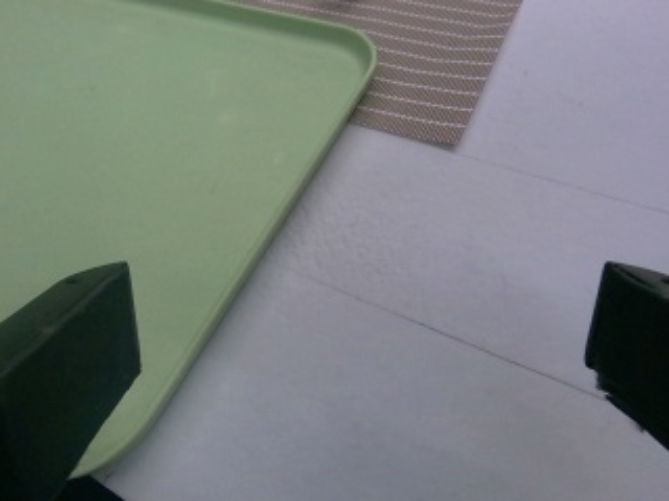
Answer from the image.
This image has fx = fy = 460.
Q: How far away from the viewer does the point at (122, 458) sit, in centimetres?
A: 16.9 cm
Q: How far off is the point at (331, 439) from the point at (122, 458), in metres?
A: 0.080 m
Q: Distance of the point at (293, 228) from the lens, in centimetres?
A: 21.6 cm
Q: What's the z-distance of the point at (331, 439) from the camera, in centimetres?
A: 16.9 cm
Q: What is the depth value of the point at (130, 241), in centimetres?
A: 21.9 cm
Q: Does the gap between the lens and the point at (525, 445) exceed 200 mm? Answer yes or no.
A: no
